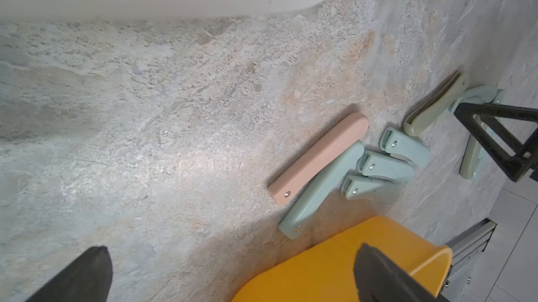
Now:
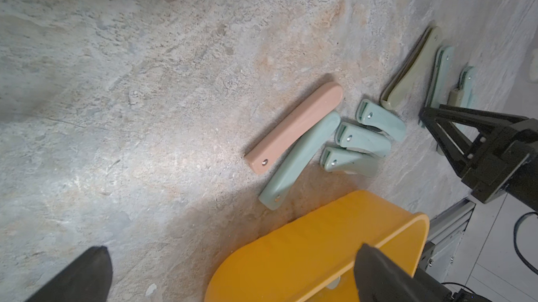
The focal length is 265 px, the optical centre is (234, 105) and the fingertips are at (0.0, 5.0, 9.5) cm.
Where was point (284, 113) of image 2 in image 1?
[308, 144]
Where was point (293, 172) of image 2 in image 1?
[315, 201]
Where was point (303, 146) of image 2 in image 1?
[325, 176]
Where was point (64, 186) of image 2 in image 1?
[94, 222]
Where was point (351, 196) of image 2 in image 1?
[370, 221]
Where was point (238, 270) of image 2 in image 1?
[256, 296]
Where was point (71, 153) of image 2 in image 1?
[102, 192]
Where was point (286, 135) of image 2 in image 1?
[310, 167]
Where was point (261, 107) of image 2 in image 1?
[285, 139]
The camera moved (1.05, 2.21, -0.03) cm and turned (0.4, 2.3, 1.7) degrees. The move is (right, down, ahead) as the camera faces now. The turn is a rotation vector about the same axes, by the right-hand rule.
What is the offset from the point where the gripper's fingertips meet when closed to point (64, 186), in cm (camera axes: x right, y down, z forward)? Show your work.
Same point in image 1: (94, 222)
Lens distortion: small
Corrected for the turn = (94, 222) rotated by (-0.4, -2.3, -1.7) degrees = (83, 231)
Shift in y = 231 - 186 = 45 px
Pixels from centre = 231 - 105 = 126 px
Depth = (focal length * move down - pixels from centre * move ahead) / shift = (265 * 2.21 - 126 * (-0.03)) / 45 = (585.65 - (-3.78)) / 45 = 589.43 / 45 = 13.1 cm
Right of the camera: about -8.4 cm
Down from the camera: about 3.7 cm
From the fingertips = (right, down, depth) - fingertips = (-8.4, 3.7, 13.1) - (0.0, 5.0, 9.5) = (-8.4, -1.3, 3.6) cm
Between the fingers? no
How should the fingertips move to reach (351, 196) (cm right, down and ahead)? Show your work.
Same point in image 1: (370, 221)
Lens distortion: small
Corrected for the turn = (370, 221) rotated by (-0.4, -2.3, -1.7) degrees = (361, 217)
Shift in y = 217 - 196 = 21 px
Pixels from centre = 217 - 105 = 112 px
Depth = (focal length * move down - pixels from centre * move ahead) / shift = (265 * 2.21 - 112 * (-0.03)) / 21 = (585.65 - (-3.36)) / 21 = 589.01 / 21 = 28.0 cm
Right of the camera: about 12.4 cm
Down from the camera: about 8.9 cm
From the fingertips = (right, down, depth) - fingertips = (12.4, 8.9, 28.0) - (0.0, 5.0, 9.5) = (12.4, 3.9, 18.5) cm
Between the fingers? no
